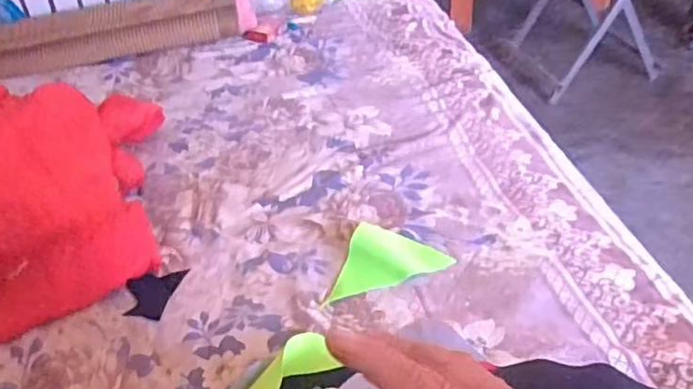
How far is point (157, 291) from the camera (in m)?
0.874
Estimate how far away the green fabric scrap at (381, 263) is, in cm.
85.1
